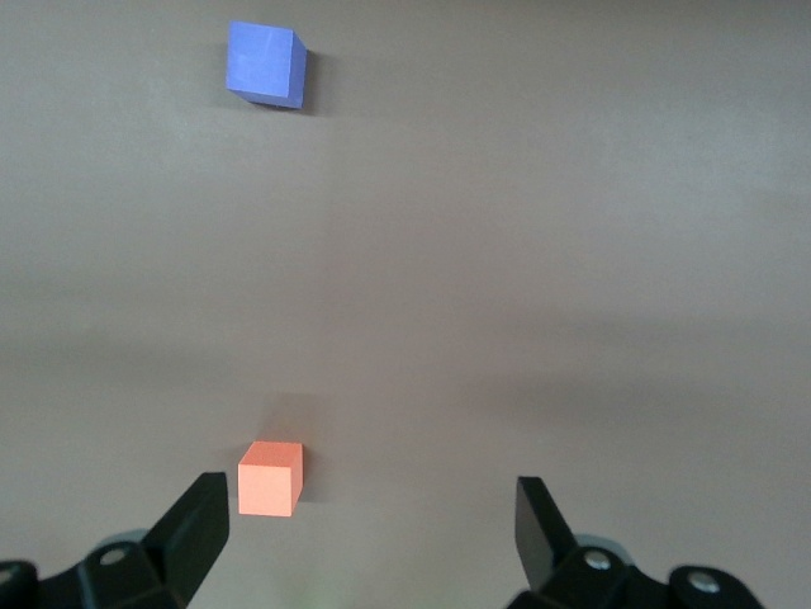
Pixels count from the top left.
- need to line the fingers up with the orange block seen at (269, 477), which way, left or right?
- left
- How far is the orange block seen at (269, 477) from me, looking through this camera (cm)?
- The camera is 55.0 cm from the orange block seen at (269, 477).
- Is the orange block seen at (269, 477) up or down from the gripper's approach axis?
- In the gripper's own frame, pointing straight at the orange block seen at (269, 477) requires the gripper to move down.
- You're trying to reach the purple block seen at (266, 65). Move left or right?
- Left, no doubt.
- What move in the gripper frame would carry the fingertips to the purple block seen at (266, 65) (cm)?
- In the end effector's own frame, reaching the purple block seen at (266, 65) takes a move of 12.0 cm to the left, 25.1 cm up and 32.8 cm forward.
